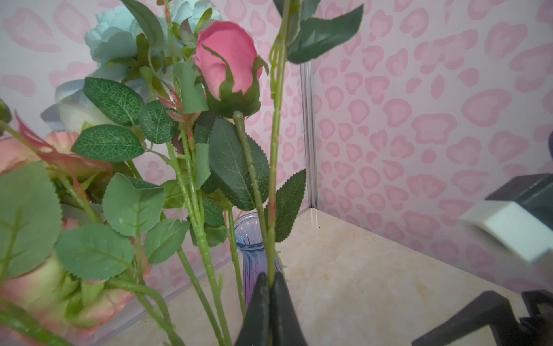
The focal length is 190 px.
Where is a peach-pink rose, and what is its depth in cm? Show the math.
Position in the image: (223, 37)
Edge pixels: (211, 25), (244, 93)
Span in the image = √((244 - 211)² + (93 - 25)²) = 76 px
Physical span ≈ 5.1 cm
Depth = focal length · physical span / span in the image = 190 · 5.1 / 76 = 12.7 cm
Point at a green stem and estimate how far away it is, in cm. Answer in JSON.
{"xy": [187, 265], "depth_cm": 16.8}
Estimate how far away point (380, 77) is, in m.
0.548
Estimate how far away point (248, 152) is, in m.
0.141
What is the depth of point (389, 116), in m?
0.558
